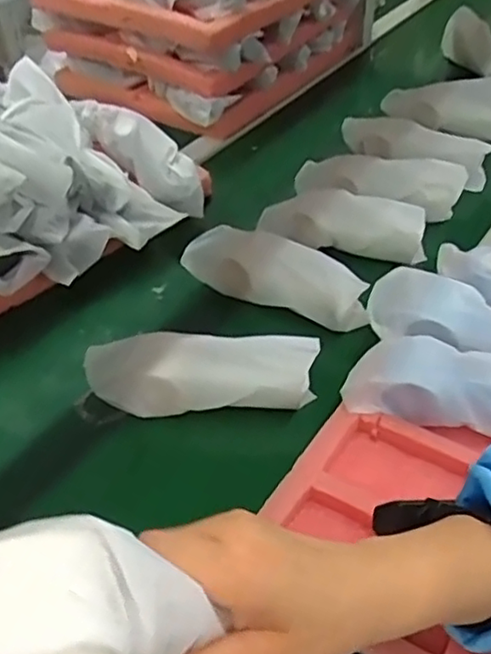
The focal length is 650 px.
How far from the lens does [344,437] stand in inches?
20.79

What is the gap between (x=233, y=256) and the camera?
69.4cm

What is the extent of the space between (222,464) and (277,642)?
356 millimetres

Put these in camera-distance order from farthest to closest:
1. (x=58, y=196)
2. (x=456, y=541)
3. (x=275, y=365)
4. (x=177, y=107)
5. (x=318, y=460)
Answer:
(x=177, y=107)
(x=58, y=196)
(x=275, y=365)
(x=318, y=460)
(x=456, y=541)

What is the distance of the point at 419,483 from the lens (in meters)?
0.51

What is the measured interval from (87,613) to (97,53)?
97.2cm

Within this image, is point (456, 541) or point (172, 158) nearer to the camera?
point (456, 541)

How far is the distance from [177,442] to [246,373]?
0.10m

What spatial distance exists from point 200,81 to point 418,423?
59.3cm

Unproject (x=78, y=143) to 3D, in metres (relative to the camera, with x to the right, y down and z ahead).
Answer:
(-0.178, -0.195, 0.732)

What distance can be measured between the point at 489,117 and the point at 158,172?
1.613 ft

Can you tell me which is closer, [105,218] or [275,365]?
[275,365]

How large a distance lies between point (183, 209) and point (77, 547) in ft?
2.04

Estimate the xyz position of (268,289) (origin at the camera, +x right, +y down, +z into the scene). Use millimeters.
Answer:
(24, -38, 675)

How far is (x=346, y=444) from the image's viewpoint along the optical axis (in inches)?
21.04

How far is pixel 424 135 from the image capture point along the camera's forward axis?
2.852ft

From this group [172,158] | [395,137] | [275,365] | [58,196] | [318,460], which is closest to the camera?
[318,460]

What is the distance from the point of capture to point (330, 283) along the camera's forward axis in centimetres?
64.2

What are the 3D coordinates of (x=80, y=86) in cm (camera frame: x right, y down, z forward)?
(-26.3, -38.3, 110.2)

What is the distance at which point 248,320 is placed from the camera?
27.88 inches

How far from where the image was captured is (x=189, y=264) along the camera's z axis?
0.72 m

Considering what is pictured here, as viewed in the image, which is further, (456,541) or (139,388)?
(139,388)

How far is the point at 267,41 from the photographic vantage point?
0.99 meters
